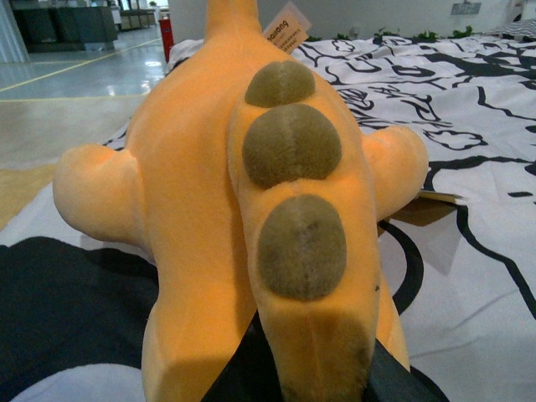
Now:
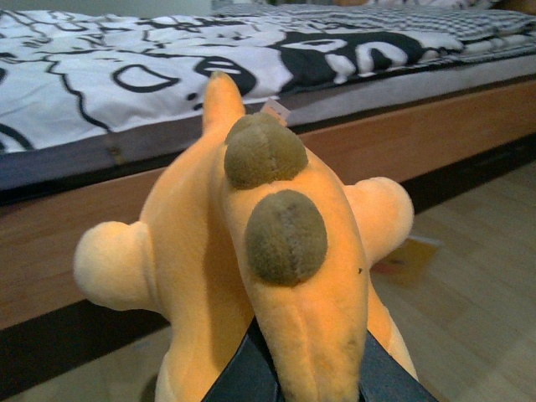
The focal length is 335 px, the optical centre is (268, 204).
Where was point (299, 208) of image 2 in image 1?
moved
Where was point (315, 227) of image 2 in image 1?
moved
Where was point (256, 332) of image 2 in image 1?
on the gripper
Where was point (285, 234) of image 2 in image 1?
moved
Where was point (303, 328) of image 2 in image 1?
moved
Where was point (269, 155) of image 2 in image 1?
moved
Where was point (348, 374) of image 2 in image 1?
on the gripper
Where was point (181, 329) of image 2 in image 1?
moved
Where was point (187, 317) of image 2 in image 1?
moved
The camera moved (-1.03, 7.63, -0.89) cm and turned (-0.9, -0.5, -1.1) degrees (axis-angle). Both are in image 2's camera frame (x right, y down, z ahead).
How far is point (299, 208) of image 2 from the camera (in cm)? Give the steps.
Same point in image 1: it moved, so can't triangulate
Estimated depth ≈ 7.2 cm
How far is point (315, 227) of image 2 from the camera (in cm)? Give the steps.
Same point in image 1: it moved, so can't triangulate
Estimated depth ≈ 7.2 cm
